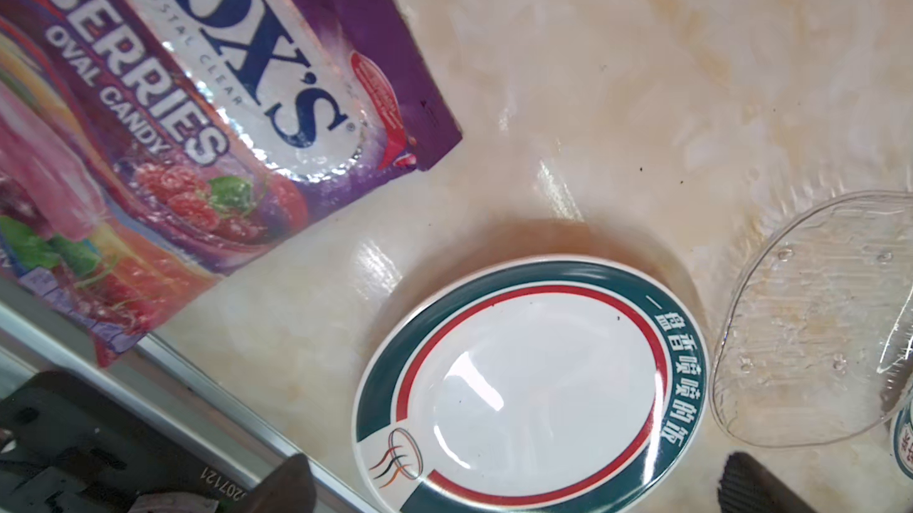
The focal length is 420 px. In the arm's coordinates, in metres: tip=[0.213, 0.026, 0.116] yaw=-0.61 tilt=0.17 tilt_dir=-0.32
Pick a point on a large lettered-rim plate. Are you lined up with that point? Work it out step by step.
Large lettered-rim plate: pixel (530, 401)
Going straight down, the gripper lands at: (480, 271)
Gap right in the picture ~ 0.026 m
Gap up in the picture ~ -0.087 m
Picture right, in the arm's axes = (cos(yaw), sin(yaw)) = (cos(-0.61), sin(-0.61)) = (0.820, -0.573)
Picture up, in the arm's axes = (-sin(yaw), cos(yaw)) = (0.573, 0.820)
Move = gap right * picture right + gap up * picture up = 0.026 * (0.820, -0.573) + (-0.087) * (0.573, 0.820) = (-0.029, -0.086) m
Target = tip + move = (0.213, 0.026) + (-0.029, -0.086) = (0.184, -0.060) m
Length of the move = sqrt((-0.029)**2 + (-0.086)**2) = 0.091 m
Lined up (within 0.02 m)? 0.091 >= 0.02, so no
